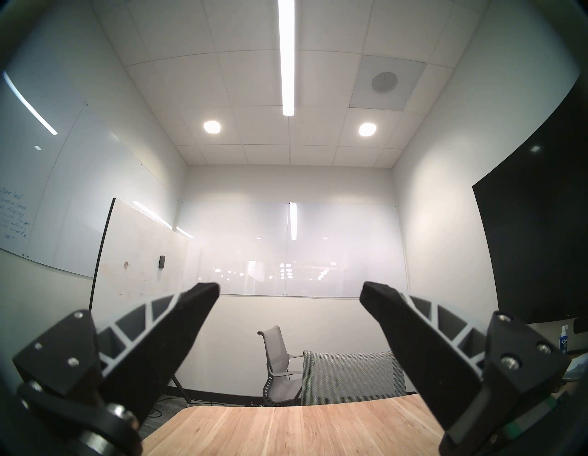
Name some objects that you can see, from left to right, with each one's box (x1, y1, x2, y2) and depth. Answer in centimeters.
whiteboard: [91, 198, 188, 327]; 181.8 cm
whiteboard: [177, 201, 407, 297]; 282.2 cm
round ceiling light: [203, 121, 220, 134]; 254.4 cm
gray mesh chair: [257, 326, 303, 406]; 161.9 cm
linear ceiling light: [278, 0, 295, 116]; 122.1 cm
gray mesh chair: [302, 351, 406, 405]; 91.8 cm
round ceiling light: [359, 123, 376, 136]; 251.1 cm
round ceiling speaker: [371, 71, 398, 94]; 190.8 cm

